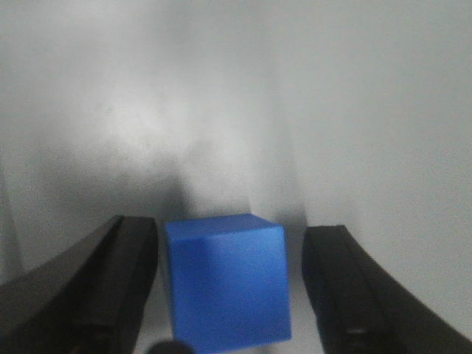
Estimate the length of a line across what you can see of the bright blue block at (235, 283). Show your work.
Actual size ≈ 3.6 cm
Edge pixels: (171, 288), (287, 279)
Size in the image = √((287 - 171)² + (288 - 279)²) = 116 px
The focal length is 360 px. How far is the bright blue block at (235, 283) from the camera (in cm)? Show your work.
Depth = focal length × actual size / size in the image = 360 × 3.6 / 116 = 11.2 cm
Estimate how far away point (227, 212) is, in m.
0.154
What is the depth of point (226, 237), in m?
0.111
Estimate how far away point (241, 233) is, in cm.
11.3
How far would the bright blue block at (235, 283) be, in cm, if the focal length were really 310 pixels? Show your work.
Depth = focal length × actual size / size in the image = 310 × 3.6 / 116 = 9.6 cm
